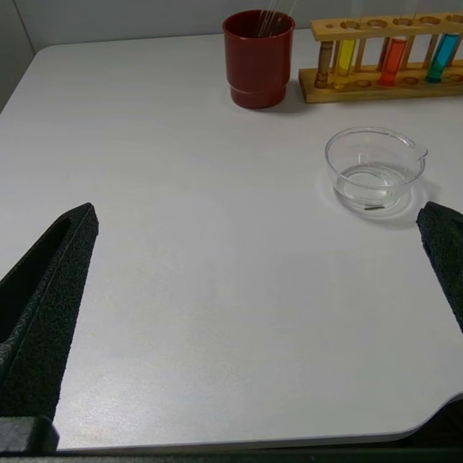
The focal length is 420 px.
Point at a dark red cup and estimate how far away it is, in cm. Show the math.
Pixel: (259, 55)
Edge pixels: (226, 59), (290, 59)
Size in the image = 290 - 226 = 64 px
Actual size ≈ 7.3 cm
Distance = focal length * actual size / size in the image = 420 * 7.3 / 64 = 47.9 cm
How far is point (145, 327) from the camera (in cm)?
31.7
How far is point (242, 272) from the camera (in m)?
0.35
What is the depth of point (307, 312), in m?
0.32
